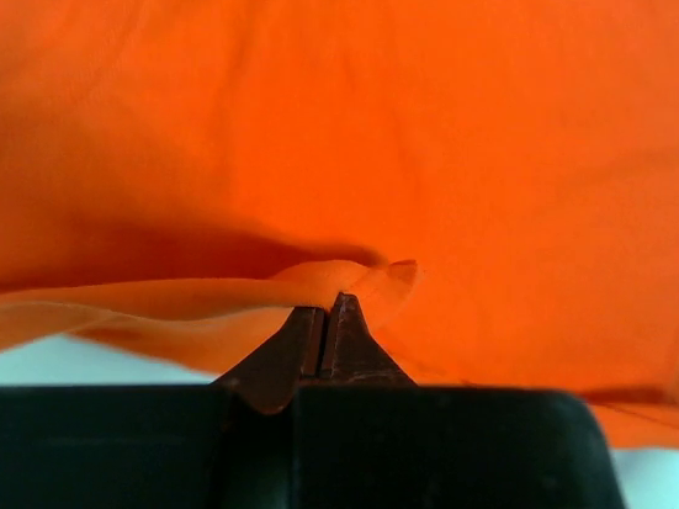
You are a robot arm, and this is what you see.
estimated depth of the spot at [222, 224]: 9.8 inches
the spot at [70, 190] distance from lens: 8.7 inches
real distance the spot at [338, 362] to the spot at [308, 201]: 7.0 inches
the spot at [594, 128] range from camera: 12.5 inches
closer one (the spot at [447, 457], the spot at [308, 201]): the spot at [447, 457]
